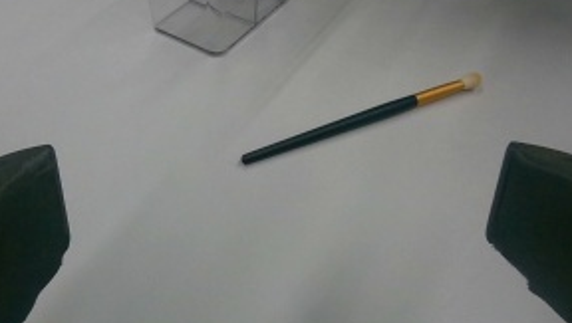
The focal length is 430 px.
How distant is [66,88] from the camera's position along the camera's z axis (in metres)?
0.25

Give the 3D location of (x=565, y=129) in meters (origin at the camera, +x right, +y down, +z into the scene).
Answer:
(0.159, -0.018, 0.261)

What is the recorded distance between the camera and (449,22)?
324 millimetres

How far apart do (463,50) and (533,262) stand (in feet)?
0.83

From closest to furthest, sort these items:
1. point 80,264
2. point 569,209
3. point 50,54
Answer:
1. point 569,209
2. point 80,264
3. point 50,54

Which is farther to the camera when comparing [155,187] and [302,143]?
[302,143]

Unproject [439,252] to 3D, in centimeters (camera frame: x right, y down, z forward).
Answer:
(7.0, 4.2, 20.4)

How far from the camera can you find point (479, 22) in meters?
0.33

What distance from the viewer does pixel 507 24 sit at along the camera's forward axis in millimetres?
326

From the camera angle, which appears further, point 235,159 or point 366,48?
point 366,48

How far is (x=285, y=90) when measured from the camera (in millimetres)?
267

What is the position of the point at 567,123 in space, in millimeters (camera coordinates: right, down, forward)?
(162, -22, 265)

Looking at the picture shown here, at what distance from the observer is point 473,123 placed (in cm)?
26.0

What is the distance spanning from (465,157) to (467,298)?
0.270 ft

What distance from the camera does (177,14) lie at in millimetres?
291

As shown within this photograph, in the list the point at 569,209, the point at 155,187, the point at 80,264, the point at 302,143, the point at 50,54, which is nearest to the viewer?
the point at 569,209

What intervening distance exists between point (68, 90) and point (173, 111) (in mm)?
69

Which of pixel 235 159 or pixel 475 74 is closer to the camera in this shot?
pixel 235 159

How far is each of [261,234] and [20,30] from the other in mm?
230

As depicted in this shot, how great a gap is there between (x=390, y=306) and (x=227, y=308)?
0.07 metres

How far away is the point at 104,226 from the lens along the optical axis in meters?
0.20

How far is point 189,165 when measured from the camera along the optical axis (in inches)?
8.85

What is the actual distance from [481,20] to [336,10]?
0.10m
